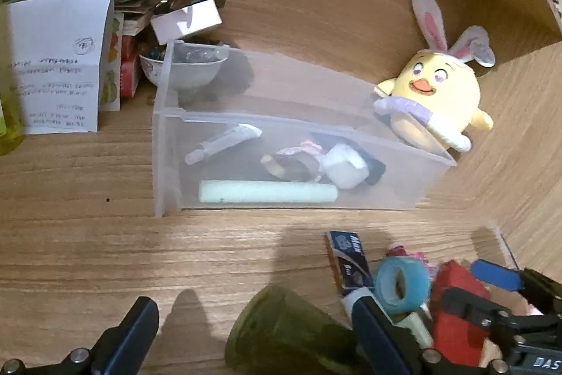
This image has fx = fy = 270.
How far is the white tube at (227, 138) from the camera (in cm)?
14.4
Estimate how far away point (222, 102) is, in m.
0.275
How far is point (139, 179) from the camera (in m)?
0.190
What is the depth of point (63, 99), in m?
0.181
